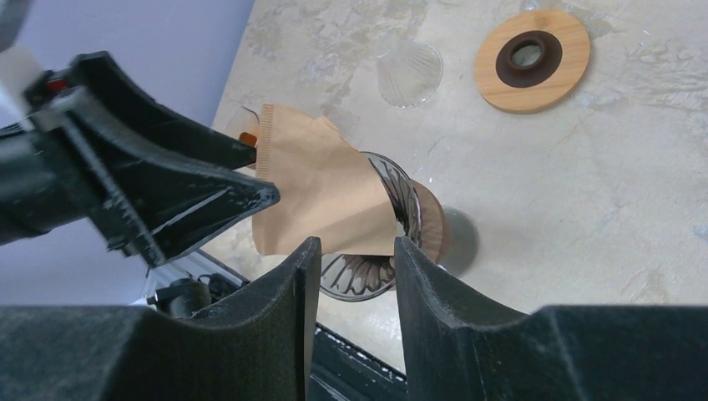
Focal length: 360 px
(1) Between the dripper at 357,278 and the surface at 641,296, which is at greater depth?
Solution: surface at 641,296
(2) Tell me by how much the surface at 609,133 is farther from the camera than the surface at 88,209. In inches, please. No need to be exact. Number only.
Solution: 7
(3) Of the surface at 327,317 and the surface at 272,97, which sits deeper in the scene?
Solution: surface at 272,97
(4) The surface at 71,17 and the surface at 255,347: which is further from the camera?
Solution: surface at 71,17
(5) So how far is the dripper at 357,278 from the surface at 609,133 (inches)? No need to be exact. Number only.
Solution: 12
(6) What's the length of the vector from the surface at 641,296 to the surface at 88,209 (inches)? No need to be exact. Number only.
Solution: 17
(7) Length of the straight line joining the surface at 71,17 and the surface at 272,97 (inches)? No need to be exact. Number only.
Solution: 12
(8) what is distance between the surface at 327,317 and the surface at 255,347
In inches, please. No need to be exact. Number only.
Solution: 18
